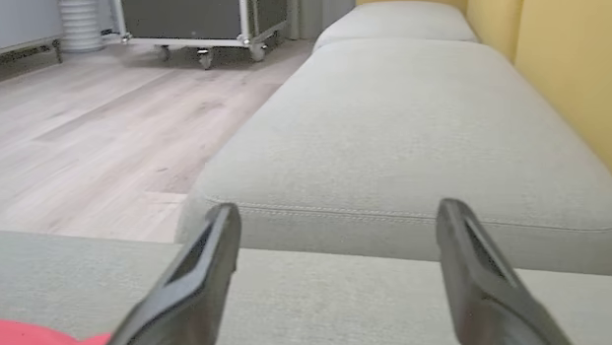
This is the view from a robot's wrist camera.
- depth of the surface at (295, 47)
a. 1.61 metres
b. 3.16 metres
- b.
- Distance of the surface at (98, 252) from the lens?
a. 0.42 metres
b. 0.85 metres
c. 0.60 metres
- a.
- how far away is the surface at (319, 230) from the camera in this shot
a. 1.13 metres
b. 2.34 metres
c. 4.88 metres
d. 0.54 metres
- d.
